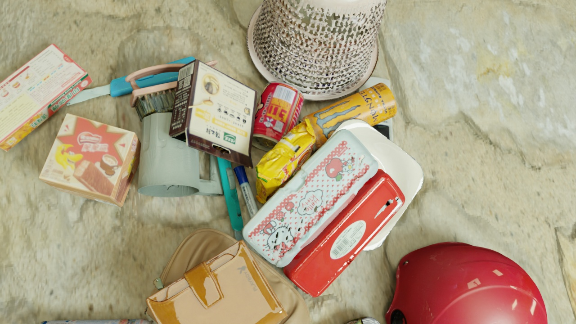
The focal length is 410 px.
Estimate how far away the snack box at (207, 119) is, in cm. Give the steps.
Opposite edges: (184, 65), (252, 166)
True size ≈ 16.8 cm
Size in pixels = sqrt((252 - 184)^2 + (166 - 65)^2) = 122 px
Distance from the camera = focal length * true size / size in pixels = 410 * 16.8 / 122 = 56.5 cm
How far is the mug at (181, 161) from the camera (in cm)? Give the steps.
Opposite edges: (139, 163), (217, 163)
True size ≈ 11.3 cm
Size in pixels = 217 - 139 = 78 px
Distance from the camera = focal length * true size / size in pixels = 410 * 11.3 / 78 = 59.4 cm
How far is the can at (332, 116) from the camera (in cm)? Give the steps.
Opposite edges: (313, 129), (394, 96)
True size ≈ 13.6 cm
Size in pixels = sqrt((394 - 313)^2 + (129 - 96)^2) = 87 px
Distance from the camera = focal length * true size / size in pixels = 410 * 13.6 / 87 = 64.1 cm
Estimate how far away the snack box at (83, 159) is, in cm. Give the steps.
Opposite edges: (51, 147), (136, 171)
True size ≈ 12.1 cm
Size in pixels = sqrt((136 - 51)^2 + (171 - 147)^2) = 88 px
Distance from the camera = focal length * true size / size in pixels = 410 * 12.1 / 88 = 56.4 cm
